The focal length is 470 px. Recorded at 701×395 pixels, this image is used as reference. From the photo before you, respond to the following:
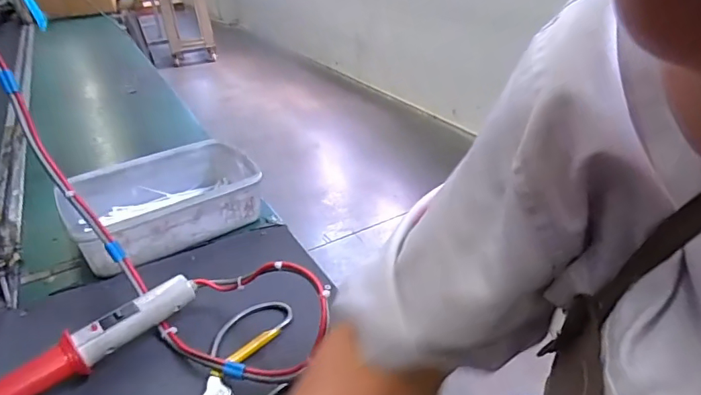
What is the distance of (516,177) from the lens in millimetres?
186

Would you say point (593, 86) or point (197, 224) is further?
point (197, 224)

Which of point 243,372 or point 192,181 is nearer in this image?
point 243,372

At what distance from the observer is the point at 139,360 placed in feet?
1.403

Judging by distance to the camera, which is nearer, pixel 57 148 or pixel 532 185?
pixel 532 185

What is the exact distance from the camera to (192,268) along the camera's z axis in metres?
0.535

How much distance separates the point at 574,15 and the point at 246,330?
382 millimetres

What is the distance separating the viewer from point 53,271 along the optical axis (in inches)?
21.48

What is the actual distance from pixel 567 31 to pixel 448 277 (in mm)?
120

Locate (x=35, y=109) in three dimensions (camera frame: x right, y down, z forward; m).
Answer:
(-1.067, -0.299, 1.605)

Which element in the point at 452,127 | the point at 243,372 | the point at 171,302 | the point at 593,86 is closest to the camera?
the point at 593,86

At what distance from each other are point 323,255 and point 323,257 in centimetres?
1.3

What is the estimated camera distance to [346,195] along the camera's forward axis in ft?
6.928

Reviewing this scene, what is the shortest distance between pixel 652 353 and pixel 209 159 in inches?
24.42

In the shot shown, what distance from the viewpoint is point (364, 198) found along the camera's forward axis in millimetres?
2119

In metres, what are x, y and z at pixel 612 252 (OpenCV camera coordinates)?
(0.108, 0.023, 0.195)

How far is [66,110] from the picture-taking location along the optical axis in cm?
162.4

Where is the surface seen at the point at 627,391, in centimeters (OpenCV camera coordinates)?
(9.9, 6.9, 16.9)

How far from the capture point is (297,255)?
568 mm

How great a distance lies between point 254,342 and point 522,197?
0.316 m

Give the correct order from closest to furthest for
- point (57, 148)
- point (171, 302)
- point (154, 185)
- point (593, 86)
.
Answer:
point (593, 86), point (171, 302), point (154, 185), point (57, 148)

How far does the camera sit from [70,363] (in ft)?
1.296

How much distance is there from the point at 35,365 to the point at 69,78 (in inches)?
60.46
